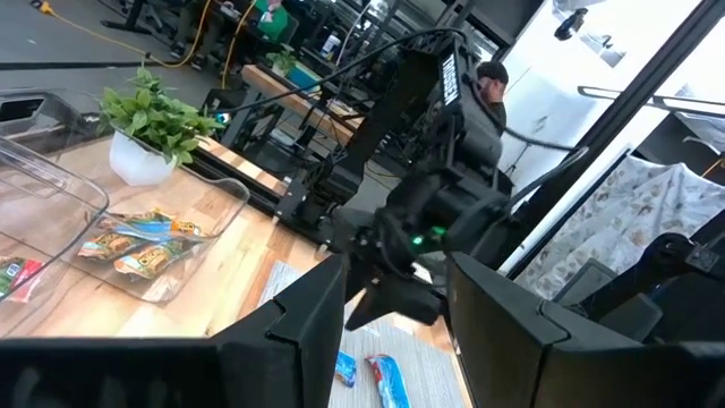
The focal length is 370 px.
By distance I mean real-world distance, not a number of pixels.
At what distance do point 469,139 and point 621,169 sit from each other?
3.15 metres

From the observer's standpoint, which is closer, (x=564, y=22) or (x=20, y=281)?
(x=20, y=281)

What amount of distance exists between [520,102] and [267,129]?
11.334 feet

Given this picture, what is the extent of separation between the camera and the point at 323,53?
11.498 ft

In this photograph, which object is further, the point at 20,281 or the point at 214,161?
the point at 214,161

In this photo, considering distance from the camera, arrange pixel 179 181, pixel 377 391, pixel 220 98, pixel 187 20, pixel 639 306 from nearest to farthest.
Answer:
pixel 377 391 → pixel 179 181 → pixel 639 306 → pixel 220 98 → pixel 187 20

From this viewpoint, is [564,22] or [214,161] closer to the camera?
[214,161]

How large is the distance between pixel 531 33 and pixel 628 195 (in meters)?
3.06

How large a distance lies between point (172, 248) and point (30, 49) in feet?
11.31

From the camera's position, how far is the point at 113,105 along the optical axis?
1.596 ft

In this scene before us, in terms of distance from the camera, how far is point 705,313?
67.72 inches

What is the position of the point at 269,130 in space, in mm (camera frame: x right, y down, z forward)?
(-828, -657, 3152)

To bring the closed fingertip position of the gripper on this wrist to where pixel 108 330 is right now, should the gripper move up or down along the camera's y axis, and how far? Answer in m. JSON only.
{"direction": "down", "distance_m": 0.099}

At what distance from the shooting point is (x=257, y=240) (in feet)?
2.06

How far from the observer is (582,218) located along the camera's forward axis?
2943 mm

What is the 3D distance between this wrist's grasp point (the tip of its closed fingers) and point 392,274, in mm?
278

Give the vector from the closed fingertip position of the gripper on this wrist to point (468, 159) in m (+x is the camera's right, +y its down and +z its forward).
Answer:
(0.099, -0.070, 0.279)

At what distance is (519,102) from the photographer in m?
4.87

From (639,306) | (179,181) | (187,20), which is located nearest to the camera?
(179,181)

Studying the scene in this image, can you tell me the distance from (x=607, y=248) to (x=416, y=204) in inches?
106.54

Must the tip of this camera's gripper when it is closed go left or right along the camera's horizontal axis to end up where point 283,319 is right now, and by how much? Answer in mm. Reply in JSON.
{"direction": "left", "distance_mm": 25}

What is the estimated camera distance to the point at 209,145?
81.6 cm

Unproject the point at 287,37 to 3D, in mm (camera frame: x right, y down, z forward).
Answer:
(-929, -2012, 4340)

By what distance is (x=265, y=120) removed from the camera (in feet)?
10.36

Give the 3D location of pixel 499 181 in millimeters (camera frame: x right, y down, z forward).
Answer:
(145, -28, 396)

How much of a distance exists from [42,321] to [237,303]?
19.9 centimetres

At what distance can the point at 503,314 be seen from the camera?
70 millimetres
